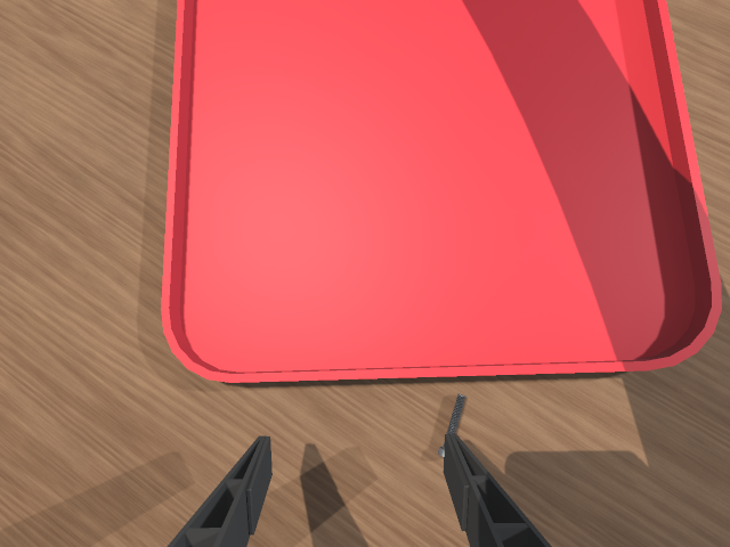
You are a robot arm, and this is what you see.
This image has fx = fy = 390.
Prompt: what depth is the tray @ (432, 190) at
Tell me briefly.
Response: Approximately 19.3 cm.

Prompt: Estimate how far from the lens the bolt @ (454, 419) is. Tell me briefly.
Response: Looks like 17.3 cm.

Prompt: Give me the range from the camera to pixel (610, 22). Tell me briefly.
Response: 20.0 cm or so.

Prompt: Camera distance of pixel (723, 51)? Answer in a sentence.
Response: The camera is 19.5 cm from pixel (723, 51).

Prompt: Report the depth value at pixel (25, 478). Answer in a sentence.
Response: It's about 19.0 cm away.

